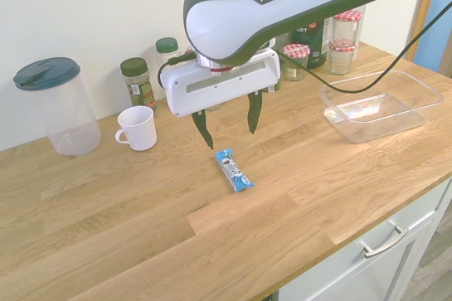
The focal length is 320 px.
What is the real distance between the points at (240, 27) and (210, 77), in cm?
20.4
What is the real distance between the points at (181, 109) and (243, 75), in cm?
11.8
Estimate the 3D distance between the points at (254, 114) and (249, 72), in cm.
9.3
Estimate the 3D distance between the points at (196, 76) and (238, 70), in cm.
7.3
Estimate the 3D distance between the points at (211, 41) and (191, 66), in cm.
16.9
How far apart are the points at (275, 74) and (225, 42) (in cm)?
24.3
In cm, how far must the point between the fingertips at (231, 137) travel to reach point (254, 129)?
4.6
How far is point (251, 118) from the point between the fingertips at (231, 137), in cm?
5.5
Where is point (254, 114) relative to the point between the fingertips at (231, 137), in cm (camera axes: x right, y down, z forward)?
4.2, -4.4, -2.3
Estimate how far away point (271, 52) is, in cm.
53.4
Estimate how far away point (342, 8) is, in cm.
28.1
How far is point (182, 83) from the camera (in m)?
0.506
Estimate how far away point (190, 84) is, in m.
0.515
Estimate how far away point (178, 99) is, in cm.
51.8
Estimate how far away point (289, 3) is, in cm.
29.5
